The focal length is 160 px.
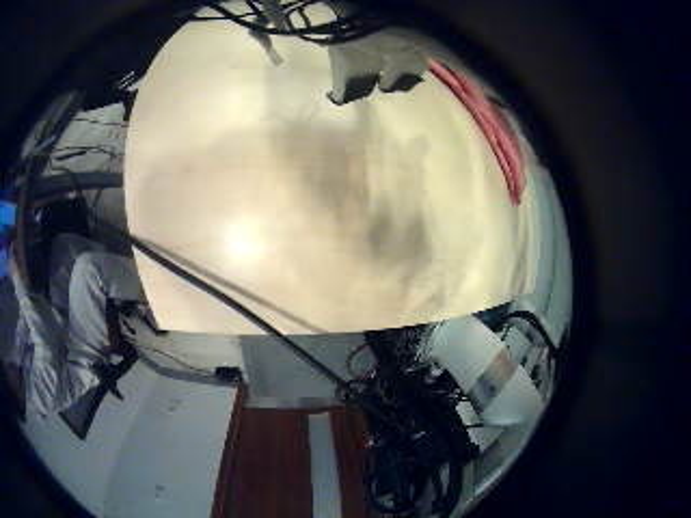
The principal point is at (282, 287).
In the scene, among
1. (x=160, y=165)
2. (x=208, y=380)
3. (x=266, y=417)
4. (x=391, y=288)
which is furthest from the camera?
(x=208, y=380)

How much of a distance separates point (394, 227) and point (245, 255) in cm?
11.7

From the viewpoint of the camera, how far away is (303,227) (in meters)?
0.108

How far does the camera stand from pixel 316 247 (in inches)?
4.49

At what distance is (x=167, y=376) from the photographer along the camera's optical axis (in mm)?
1301

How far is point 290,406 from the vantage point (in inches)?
46.61

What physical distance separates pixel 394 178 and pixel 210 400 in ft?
5.448

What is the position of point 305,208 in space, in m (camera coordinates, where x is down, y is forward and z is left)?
(-0.054, 0.103, -0.016)

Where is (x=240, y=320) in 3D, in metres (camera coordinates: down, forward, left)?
(0.030, 0.143, 0.038)

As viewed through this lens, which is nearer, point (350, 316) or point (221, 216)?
point (221, 216)

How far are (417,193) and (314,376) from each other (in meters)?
0.479

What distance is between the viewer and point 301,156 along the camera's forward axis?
0.087 m

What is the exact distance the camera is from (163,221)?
0.344 feet

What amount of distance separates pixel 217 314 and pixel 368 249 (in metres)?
0.139

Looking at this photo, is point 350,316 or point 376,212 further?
point 350,316

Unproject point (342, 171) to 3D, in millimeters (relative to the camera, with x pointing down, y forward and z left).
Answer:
(-79, 91, -41)

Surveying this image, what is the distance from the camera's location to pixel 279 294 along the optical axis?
13.1 cm

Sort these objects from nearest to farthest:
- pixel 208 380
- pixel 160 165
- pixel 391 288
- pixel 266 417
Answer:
pixel 160 165, pixel 391 288, pixel 266 417, pixel 208 380

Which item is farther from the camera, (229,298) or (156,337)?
(156,337)

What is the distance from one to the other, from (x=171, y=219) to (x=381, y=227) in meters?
0.161

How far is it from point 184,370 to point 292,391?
4.462ft

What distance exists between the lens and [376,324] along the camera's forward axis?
0.473 feet

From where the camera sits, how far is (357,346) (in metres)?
0.371
